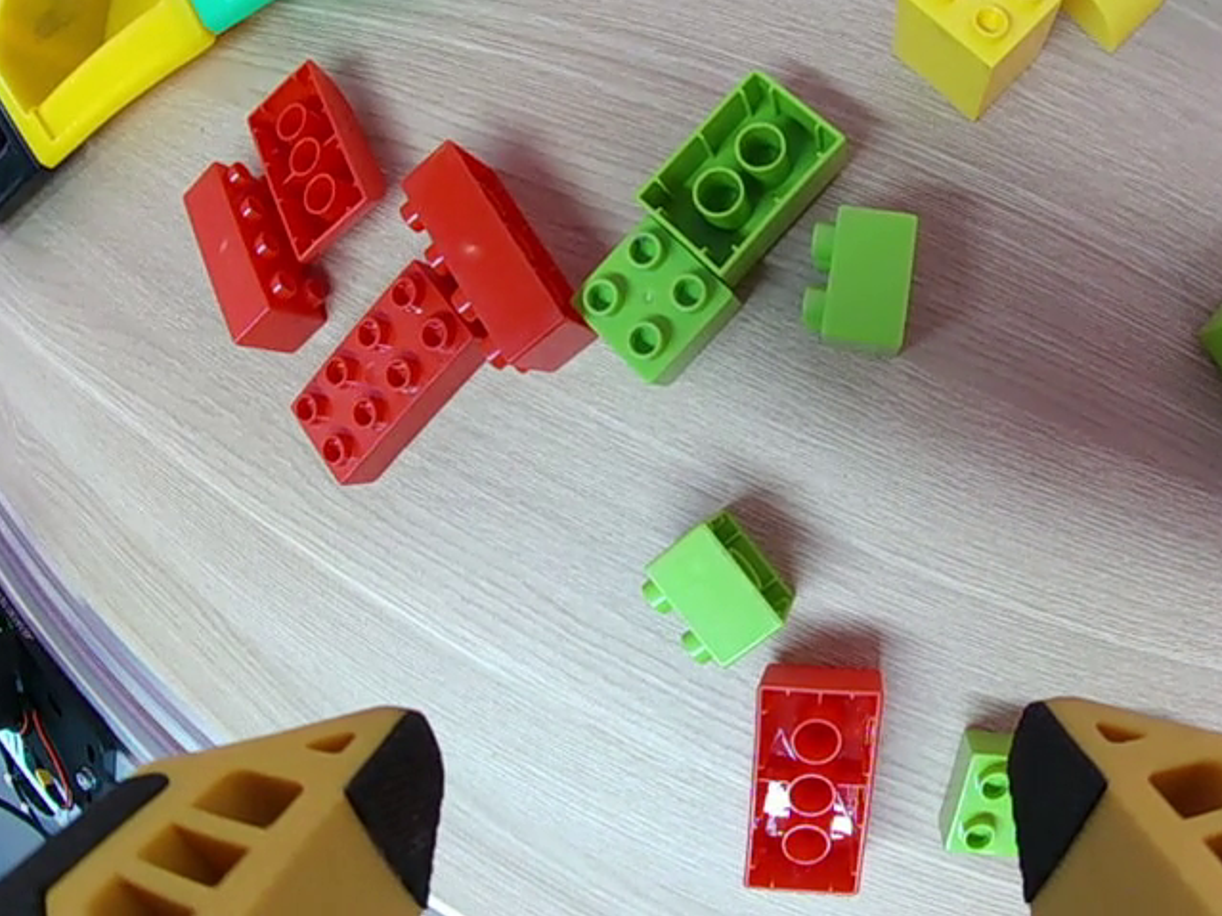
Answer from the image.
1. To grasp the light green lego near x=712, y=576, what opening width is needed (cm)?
I'd put it at 3cm.
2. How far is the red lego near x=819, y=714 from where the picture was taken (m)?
The red lego near x=819, y=714 sits about 0.19m away.
